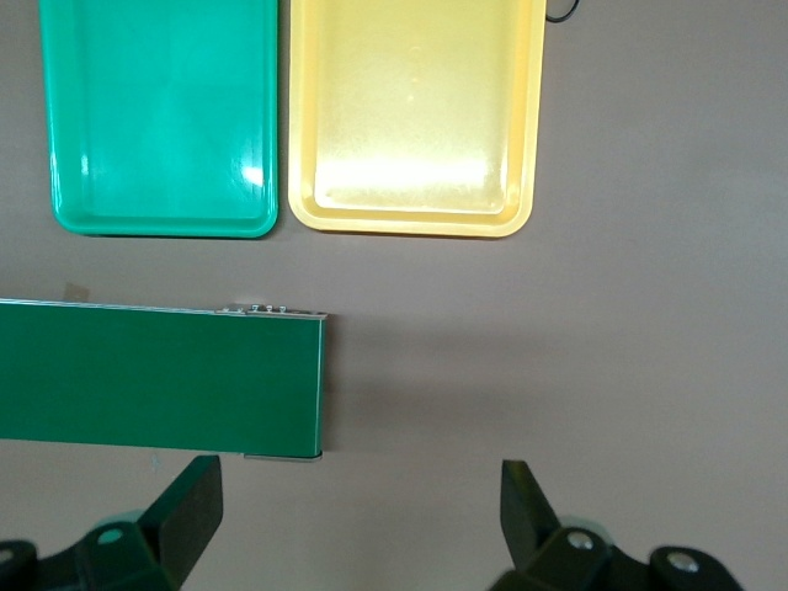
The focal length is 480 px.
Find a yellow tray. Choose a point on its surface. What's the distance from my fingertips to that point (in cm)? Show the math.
Where the fingertips would meet: at (365, 471), depth ≈ 16.4 cm
Yellow tray: at (414, 92), depth ≈ 52.5 cm
Forward = object depth − fingertip depth = 52.5 − 16.4 = 36.1 cm
Right of the fingertips ≈ 3.0 cm
Down from the fingertips ≈ -28.6 cm
Straight-line distance = √(forward² + right² + down²) = √(36.1² + 3.0² + (-28.6)²) = 46.2 cm
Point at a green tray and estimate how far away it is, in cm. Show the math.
Position in the image: (160, 85)
Edges: (48, 118), (276, 118)
Apparent span = 276 − 48 = 228 px
Physical span ≈ 25.1 cm
Depth = focal length × physical span ÷ apparent span = 480 × 25.1 ÷ 228 = 52.8 cm
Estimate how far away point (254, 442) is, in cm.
50.5
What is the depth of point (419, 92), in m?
0.53
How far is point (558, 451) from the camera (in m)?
0.57
